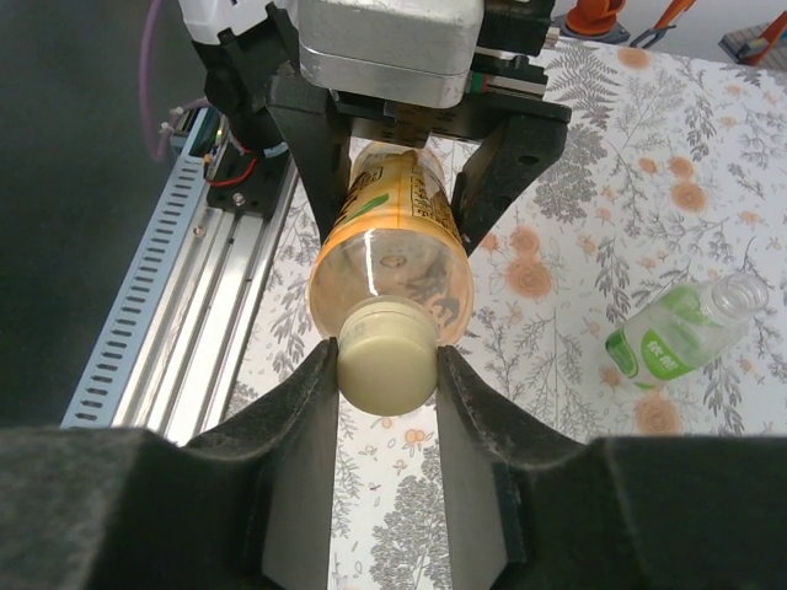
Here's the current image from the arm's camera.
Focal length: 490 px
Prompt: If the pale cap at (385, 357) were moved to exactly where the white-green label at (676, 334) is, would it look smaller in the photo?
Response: yes

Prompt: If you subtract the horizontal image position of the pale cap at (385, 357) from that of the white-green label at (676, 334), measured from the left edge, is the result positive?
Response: yes

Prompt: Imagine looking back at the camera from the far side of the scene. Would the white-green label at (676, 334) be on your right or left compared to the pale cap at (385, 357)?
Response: left

